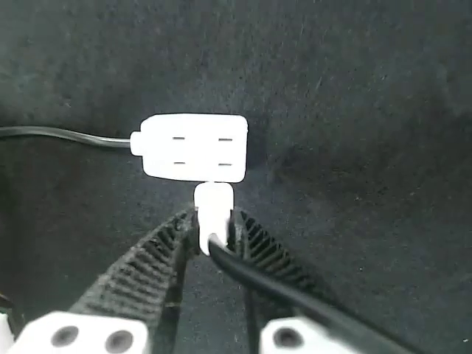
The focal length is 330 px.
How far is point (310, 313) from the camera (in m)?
0.080
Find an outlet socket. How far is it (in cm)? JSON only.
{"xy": [193, 147], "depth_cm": 13.9}
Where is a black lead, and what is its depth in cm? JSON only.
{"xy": [67, 134], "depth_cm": 17.8}
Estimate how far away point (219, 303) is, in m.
0.202
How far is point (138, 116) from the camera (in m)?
0.173
